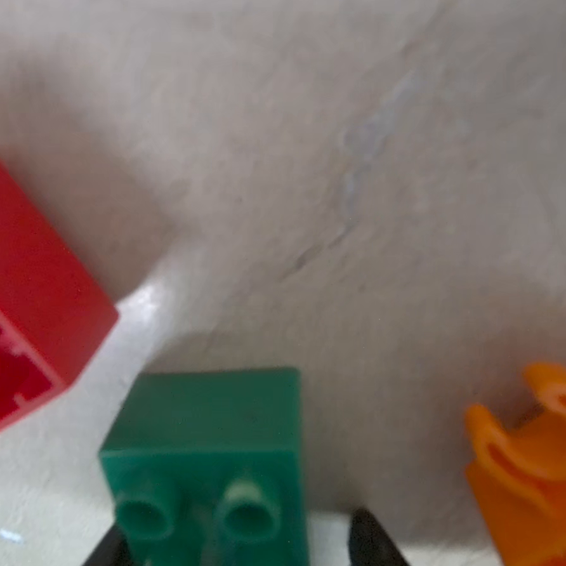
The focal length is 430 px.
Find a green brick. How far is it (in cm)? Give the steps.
Location: (199, 452)
Endpoints: (127, 538), (305, 527)
Span in the image = √((305 − 127)² + (538 − 527)²) = 178 px
Real span ≈ 2.8 cm
Depth = focal length × real span ÷ span in the image = 430 × 2.8 ÷ 178 = 6.8 cm
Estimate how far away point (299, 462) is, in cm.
6.4
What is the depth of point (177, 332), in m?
0.077
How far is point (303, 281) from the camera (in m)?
0.071
